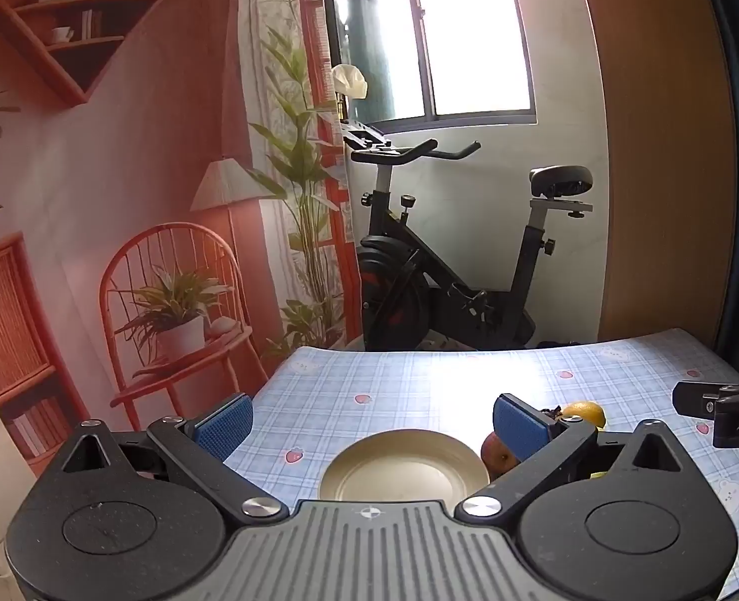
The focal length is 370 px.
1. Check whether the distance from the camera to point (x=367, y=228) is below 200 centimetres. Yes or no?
Yes.
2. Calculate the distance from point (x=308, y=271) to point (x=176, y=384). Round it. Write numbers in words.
Fifty-five centimetres.
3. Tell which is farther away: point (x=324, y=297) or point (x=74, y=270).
Point (x=324, y=297).
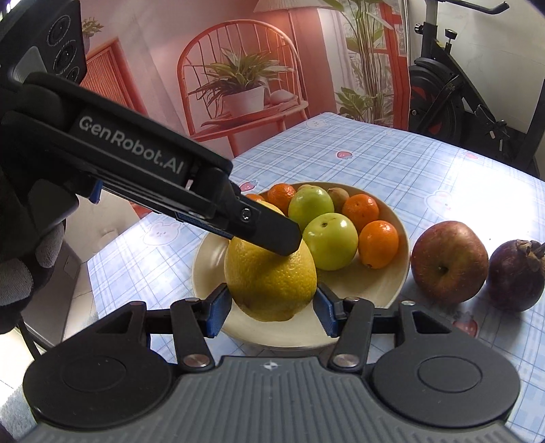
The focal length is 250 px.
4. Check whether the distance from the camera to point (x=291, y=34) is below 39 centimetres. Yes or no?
No.
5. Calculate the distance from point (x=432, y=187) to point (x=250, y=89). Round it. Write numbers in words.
Sixty-seven centimetres.
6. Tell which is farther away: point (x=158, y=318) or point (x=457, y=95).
Point (x=457, y=95).
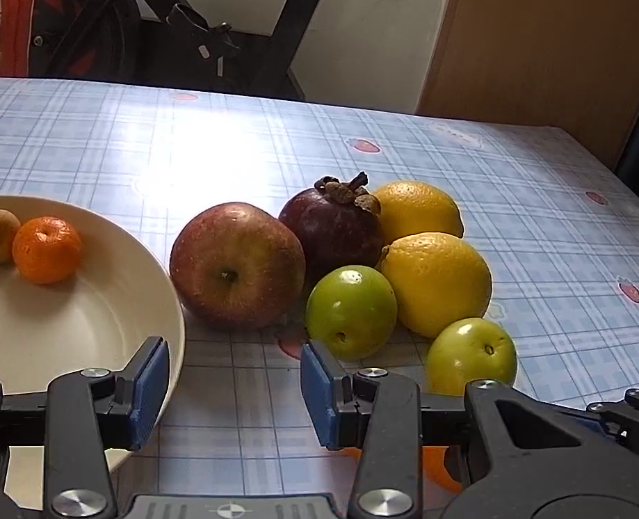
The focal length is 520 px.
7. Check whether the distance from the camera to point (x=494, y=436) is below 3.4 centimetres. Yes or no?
No.
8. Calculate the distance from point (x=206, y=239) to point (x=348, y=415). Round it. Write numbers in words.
Fourteen centimetres.
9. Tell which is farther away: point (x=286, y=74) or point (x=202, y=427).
Point (x=286, y=74).
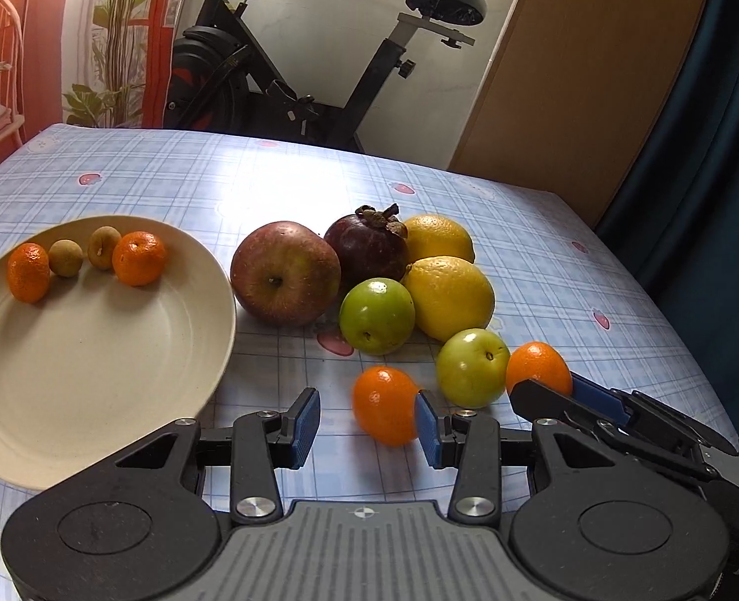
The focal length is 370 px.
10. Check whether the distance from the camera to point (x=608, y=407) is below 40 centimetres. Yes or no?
Yes.
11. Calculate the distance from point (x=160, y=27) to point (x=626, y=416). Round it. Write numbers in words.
One hundred twenty-one centimetres.
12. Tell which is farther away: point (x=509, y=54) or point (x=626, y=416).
Point (x=509, y=54).
